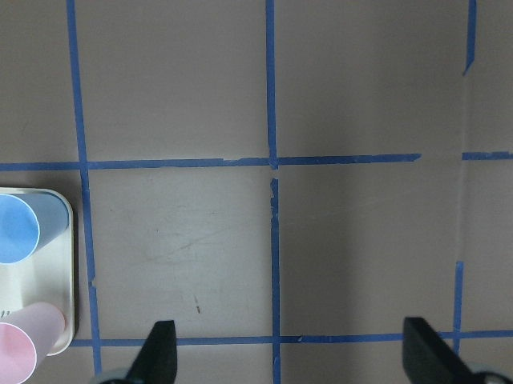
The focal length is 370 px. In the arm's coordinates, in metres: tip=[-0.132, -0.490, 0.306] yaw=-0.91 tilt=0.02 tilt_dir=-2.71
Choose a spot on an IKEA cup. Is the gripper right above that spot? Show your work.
IKEA cup: at (30, 232)
Spot straight below the gripper: (269, 208)
Offset right in the image ≈ -0.300 m
Offset up in the image ≈ -0.027 m
Image right, in the arm's axes = (cos(yaw), sin(yaw)) = (cos(-0.91), sin(-0.91)) = (0.614, -0.790)
Image up, in the arm's axes = (-sin(yaw), cos(yaw)) = (0.790, 0.614)
Move = offset right × image right + offset up × image up = -0.300 × (0.614, -0.790) + (-0.027) × (0.790, 0.614) = (-0.206, 0.220) m
Goal = tip + move = (-0.132, -0.490) + (-0.206, 0.220) = (-0.338, -0.270) m
Distance to move = √((-0.206)² + 0.220²) = 0.301 m
Lined up (within 0.02 m)? 0.301 ≥ 0.02, so no
